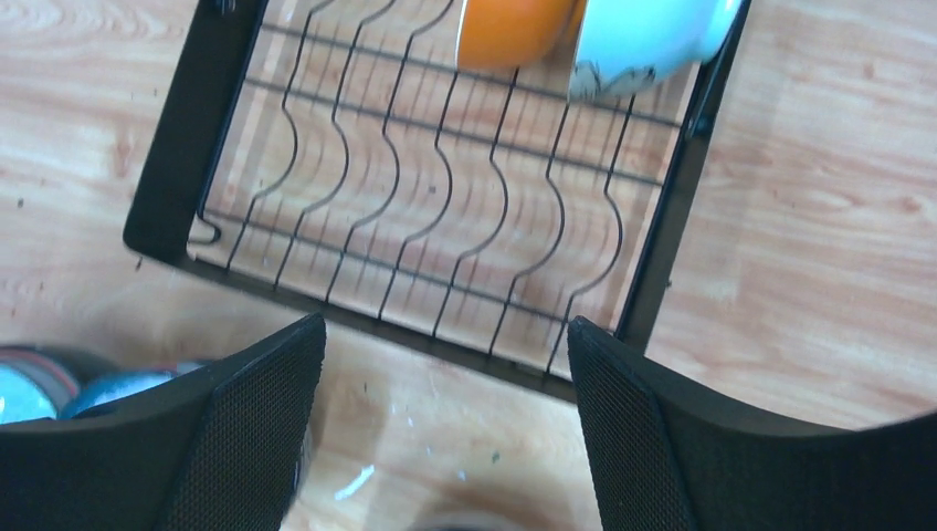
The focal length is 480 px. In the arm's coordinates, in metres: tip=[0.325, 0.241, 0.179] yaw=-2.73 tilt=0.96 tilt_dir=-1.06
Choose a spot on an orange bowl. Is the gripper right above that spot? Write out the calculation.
Orange bowl: pixel (512, 30)
Spot straight below the gripper: (492, 314)
Offset right in the image ≈ 0.017 m
Offset up in the image ≈ 0.137 m
Image right, in the arm's axes = (cos(yaw), sin(yaw)) = (cos(-2.73), sin(-2.73)) = (-0.916, -0.400)
Image up, in the arm's axes = (-sin(yaw), cos(yaw)) = (0.400, -0.916)
Move = offset right × image right + offset up × image up = 0.017 × (-0.916, -0.400) + 0.137 × (0.400, -0.916) = (0.039, -0.132) m
New position = tip + move = (0.325, 0.241) + (0.039, -0.132) = (0.364, 0.109) m
Length of the move = √(0.039² + (-0.132)²) = 0.138 m
Lined up (within 0.02 m)? 0.138 ≥ 0.02, so no
